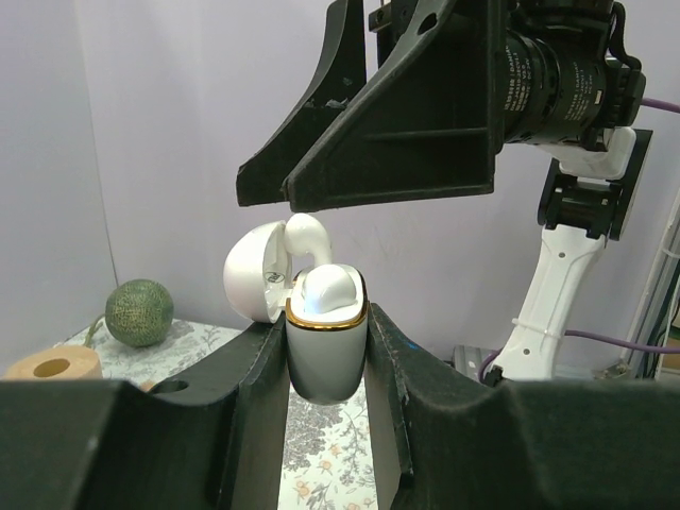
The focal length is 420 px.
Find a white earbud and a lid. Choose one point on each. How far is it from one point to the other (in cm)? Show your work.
White earbud: at (305, 236), depth ≈ 13.2 cm
Lid: at (258, 266), depth ≈ 11.3 cm
Gap across the image ≈ 1.5 cm
Depth gap = 13.2 - 11.3 = 1.9 cm
Total distance = √(gap across the image² + depth gap²) = √(1.5² + 1.9²) = 2.4 cm
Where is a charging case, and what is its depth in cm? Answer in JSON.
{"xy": [322, 302], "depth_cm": 10.7}
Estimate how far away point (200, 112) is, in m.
0.749
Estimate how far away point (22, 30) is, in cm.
66.2
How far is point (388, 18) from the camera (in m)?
0.211
